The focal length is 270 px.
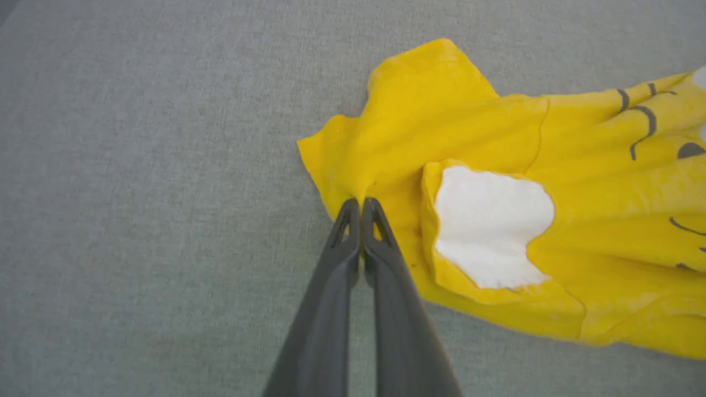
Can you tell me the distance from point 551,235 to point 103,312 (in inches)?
9.31

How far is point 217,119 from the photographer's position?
0.163m

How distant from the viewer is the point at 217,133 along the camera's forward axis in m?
0.161

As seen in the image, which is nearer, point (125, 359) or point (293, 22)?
point (125, 359)

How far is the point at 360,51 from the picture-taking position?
17.9 cm

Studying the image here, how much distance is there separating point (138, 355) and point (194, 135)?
0.121 metres

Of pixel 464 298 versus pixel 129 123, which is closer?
pixel 464 298

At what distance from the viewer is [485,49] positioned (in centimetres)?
18.2

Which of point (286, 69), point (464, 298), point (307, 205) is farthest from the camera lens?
point (286, 69)

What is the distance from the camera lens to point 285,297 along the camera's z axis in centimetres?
14.2

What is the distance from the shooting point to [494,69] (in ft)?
0.584

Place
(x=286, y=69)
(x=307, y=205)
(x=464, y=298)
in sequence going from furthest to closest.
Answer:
1. (x=286, y=69)
2. (x=307, y=205)
3. (x=464, y=298)

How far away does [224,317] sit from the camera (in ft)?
0.455

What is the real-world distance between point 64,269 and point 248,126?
0.126 metres

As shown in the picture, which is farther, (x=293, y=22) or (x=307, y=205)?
(x=293, y=22)

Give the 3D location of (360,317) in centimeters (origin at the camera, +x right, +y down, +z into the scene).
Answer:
(0.6, 6.7, 13.9)

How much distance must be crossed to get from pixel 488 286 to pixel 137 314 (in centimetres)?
17.7

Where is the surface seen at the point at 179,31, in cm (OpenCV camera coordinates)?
(-11.6, -10.7, 18.1)

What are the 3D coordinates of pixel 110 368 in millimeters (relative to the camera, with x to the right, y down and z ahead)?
(-122, 93, 131)

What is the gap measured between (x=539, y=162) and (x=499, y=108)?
39 millimetres

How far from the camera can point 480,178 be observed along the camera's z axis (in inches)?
5.50

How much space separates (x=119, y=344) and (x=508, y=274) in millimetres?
200

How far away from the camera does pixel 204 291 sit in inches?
5.53
